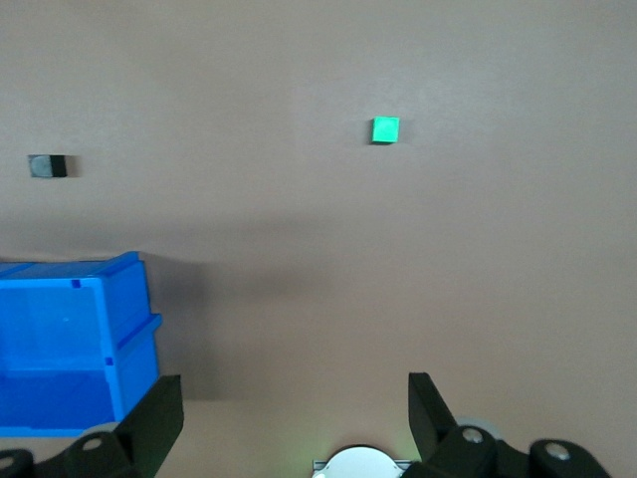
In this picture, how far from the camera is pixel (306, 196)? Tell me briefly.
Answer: Approximately 62.1 centimetres.
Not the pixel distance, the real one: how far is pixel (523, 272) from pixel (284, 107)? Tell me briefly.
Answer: 46.6 centimetres or so.
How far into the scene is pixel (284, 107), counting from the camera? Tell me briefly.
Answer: Close to 59.3 centimetres.
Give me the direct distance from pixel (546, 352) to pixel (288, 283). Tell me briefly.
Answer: Roughly 45.8 centimetres in a straight line.
